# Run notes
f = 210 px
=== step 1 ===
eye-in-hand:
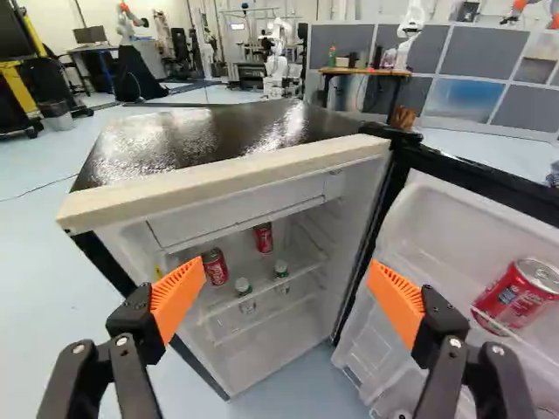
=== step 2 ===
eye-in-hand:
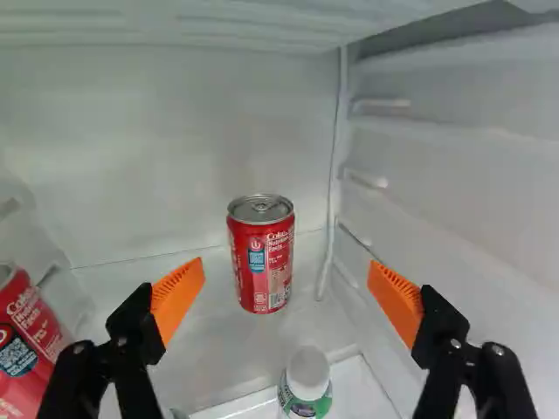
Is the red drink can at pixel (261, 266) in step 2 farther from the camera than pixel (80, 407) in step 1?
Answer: yes
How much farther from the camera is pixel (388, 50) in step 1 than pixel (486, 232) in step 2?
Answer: 226.5 cm
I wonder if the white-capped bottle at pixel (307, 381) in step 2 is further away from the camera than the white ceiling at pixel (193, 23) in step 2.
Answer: yes
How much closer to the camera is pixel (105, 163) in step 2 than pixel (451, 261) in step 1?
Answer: 10.9 cm
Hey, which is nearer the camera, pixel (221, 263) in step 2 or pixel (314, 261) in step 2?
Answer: pixel (221, 263) in step 2
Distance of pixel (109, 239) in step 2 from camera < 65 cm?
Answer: yes
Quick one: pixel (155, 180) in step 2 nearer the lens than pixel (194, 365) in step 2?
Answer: yes
